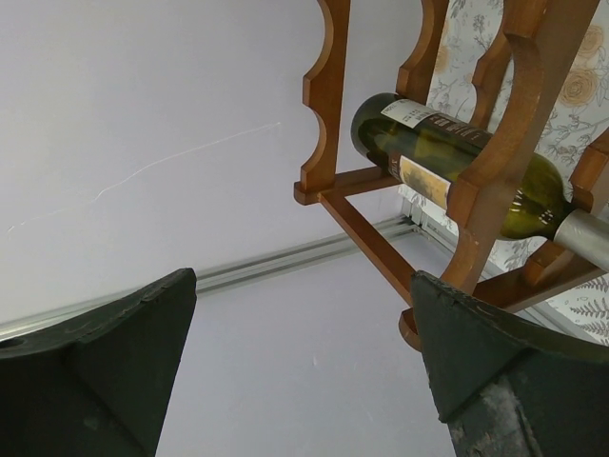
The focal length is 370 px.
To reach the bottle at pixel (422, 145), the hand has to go right.
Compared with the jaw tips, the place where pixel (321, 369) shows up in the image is lower.
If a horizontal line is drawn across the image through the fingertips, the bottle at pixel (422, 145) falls above it.
